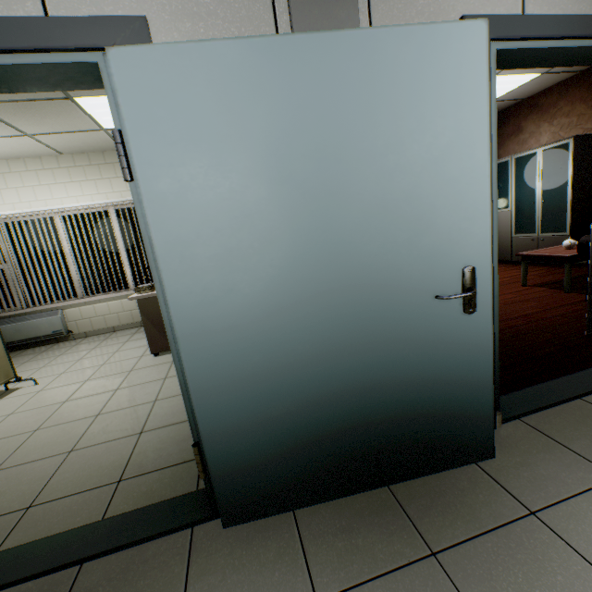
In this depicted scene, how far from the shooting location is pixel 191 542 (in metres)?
1.40

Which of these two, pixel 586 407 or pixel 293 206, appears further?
pixel 586 407

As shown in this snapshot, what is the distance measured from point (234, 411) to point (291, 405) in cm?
26

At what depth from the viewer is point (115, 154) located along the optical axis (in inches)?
212

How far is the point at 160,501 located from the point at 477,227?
2144 millimetres

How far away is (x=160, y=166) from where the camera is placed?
1096mm

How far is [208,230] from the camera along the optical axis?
45.7 inches

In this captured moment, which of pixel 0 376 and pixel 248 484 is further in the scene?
pixel 0 376

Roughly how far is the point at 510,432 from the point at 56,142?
6.66m

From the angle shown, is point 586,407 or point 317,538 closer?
point 317,538

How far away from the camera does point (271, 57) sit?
42.6 inches

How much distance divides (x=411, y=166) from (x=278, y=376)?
106cm

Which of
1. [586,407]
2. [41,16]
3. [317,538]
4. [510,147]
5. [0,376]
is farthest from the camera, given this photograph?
[510,147]

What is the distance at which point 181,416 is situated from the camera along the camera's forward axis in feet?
8.16

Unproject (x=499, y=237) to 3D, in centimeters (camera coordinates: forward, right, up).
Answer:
(649, 447, 129)

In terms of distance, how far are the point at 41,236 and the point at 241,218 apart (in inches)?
236

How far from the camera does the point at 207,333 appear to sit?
4.05ft

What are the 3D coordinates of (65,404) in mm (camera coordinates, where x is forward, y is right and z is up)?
(3037, -2368, -1115)

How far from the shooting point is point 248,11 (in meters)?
1.17

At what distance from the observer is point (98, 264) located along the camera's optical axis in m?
5.78

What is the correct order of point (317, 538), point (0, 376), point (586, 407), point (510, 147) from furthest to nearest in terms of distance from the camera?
point (510, 147) → point (0, 376) → point (586, 407) → point (317, 538)

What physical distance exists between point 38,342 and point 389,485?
6.72 meters

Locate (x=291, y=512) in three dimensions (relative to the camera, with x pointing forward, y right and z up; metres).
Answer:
(1.48, -0.02, -1.08)
